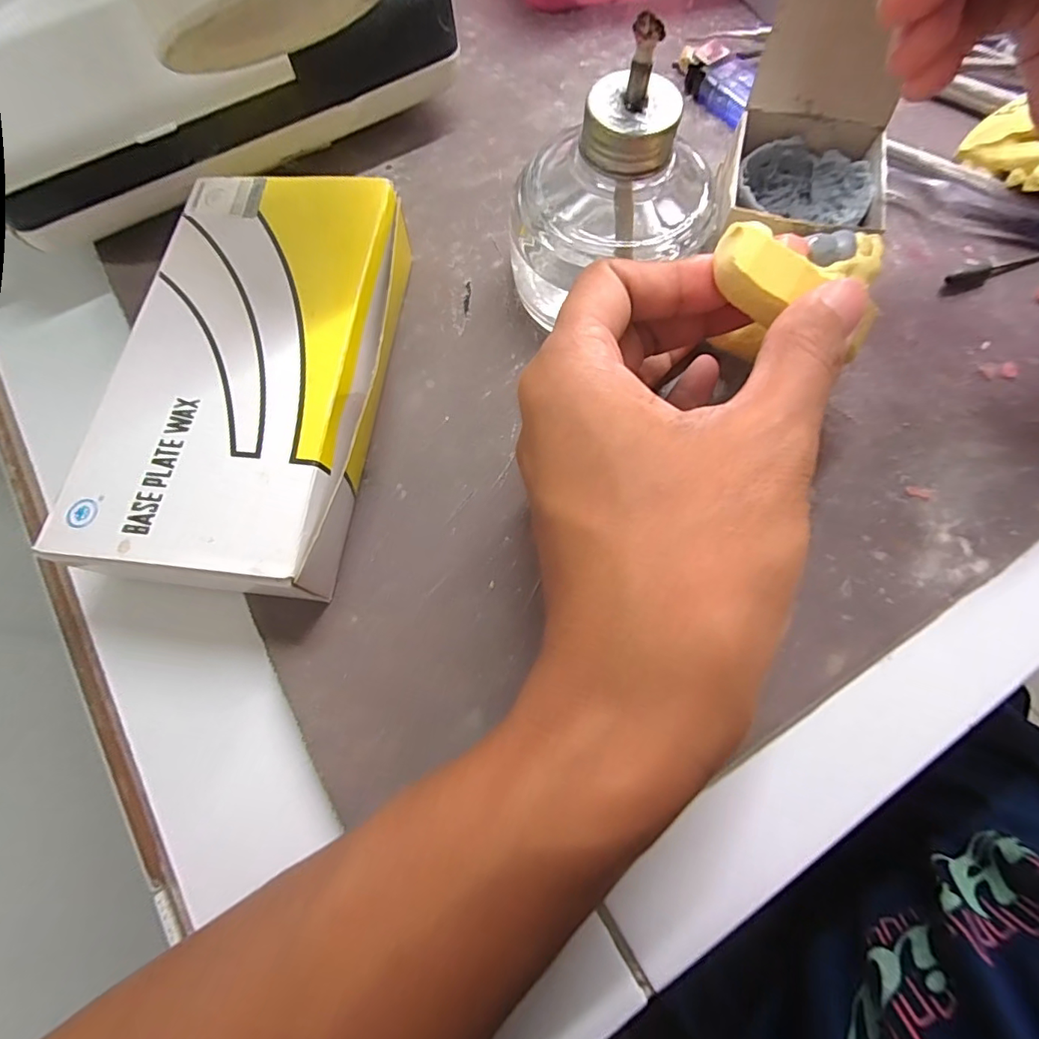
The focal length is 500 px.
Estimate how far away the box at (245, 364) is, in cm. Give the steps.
Opposite edges: (283, 177), (181, 583)
Real size ≈ 15.0 cm
Apparent size = √((283 − 181)² + (583 − 177)²) = 419 px
Depth = focal length × real size ÷ apparent size = 500 × 15.0 ÷ 419 = 17.9 cm
